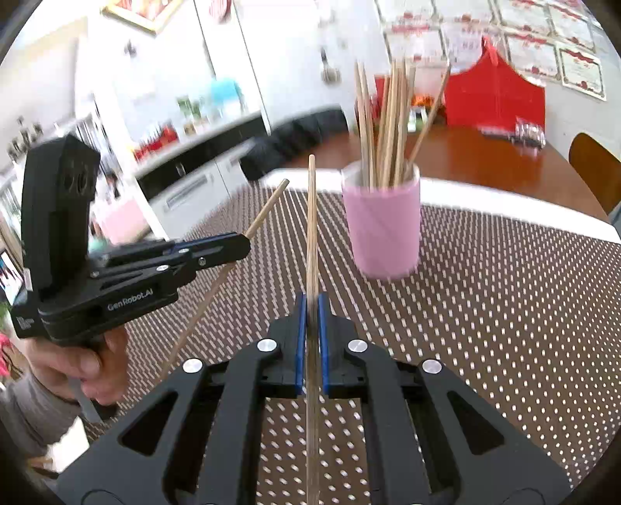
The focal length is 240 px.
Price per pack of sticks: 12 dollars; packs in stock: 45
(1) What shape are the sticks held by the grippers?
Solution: Long, thin and straight
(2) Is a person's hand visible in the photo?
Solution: Yes, a hand is visible on the left side.
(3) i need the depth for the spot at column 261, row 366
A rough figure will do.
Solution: roughly 7 centimeters
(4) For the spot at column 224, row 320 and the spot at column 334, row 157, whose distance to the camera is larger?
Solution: the spot at column 334, row 157
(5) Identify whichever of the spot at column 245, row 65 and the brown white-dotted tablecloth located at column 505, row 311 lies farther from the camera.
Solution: the spot at column 245, row 65
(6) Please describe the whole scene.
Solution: Two dark grippers are being used around thin wooden sticks above a table with a patterned cover, and a hand holds the one on the left. A pink cup full of similar sticks stands on the table. Behind it are a wooden table, a red object, a counter and papers with red decorations on the wall.
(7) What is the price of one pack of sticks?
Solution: 12 dollars
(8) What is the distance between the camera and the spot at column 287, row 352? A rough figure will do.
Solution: roughly 8 centimeters
